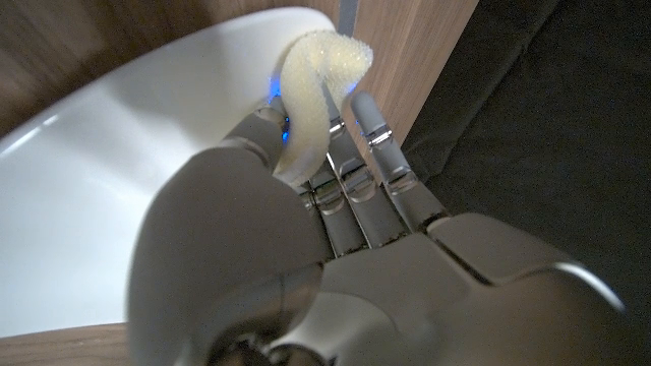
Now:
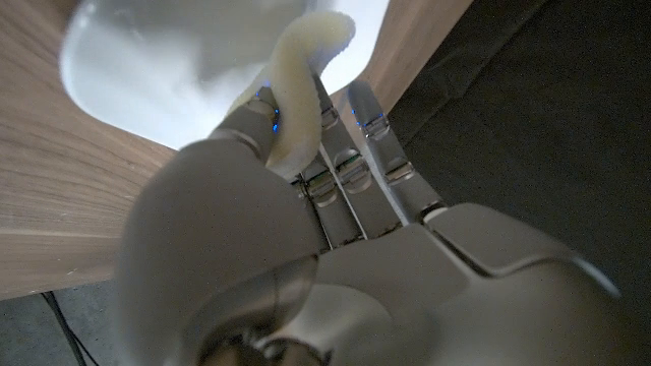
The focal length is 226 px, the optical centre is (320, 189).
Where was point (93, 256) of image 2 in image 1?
out of view
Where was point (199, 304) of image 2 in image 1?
on the gripper
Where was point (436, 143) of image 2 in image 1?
hidden
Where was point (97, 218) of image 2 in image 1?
out of view
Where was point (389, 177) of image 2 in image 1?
on the gripper
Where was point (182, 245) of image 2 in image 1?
on the gripper
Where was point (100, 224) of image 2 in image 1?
out of view
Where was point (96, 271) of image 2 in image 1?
out of view
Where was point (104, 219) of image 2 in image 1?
out of view
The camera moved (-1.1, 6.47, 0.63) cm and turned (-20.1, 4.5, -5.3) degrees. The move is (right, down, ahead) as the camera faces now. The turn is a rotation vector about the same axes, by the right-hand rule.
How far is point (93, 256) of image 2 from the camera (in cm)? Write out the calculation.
Match in image 1: out of view, so can't triangulate
Depth by eye ≈ 28.8 cm
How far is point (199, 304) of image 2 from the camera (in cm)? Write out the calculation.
Match in image 1: it moves with the camera, so can't triangulate
Depth by eye ≈ 4.1 cm
